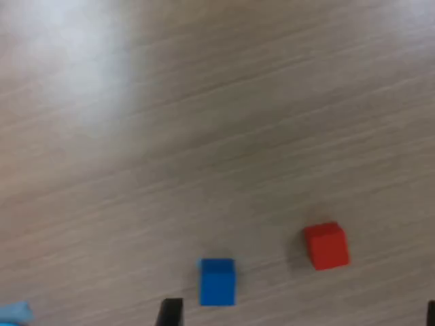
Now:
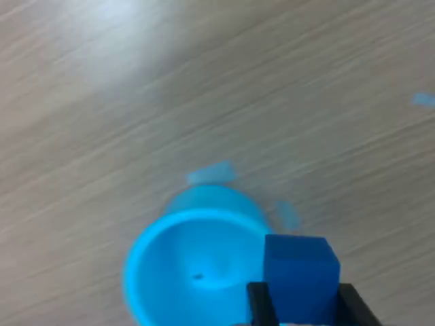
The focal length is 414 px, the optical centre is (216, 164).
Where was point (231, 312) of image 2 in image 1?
out of view
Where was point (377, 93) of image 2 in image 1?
[165, 256]
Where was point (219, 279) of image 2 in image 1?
out of view
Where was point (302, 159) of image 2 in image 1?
[98, 307]
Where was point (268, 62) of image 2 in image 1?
[70, 221]
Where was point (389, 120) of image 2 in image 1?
[175, 280]
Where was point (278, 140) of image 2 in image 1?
[76, 288]
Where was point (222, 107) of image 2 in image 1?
[26, 254]
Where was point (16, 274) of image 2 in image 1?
out of view
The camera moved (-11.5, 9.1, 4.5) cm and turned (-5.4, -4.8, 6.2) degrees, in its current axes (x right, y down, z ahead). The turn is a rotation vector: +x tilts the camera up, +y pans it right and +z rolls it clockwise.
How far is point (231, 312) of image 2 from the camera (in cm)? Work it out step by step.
In image 1: out of view, so can't triangulate
Depth by eye ~ 28.8 cm
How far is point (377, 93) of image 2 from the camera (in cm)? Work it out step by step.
In image 1: (165, 256)
Lens distortion: small
Corrected for the turn = (165, 256) rotated by (5.4, 4.8, -6.2) degrees = (208, 218)
Disparity in x = 208 - 377 = -169 px
Pixels from centre = 208 - 216 = -8 px
Depth = (focal length * move right - pixels from centre * move ahead) / disparity = (414 * (-11.5) - (-8) * 4.5) / (-169) = (-4761 - (-36)) / (-169) = -4725 / (-169) = 28.0 cm
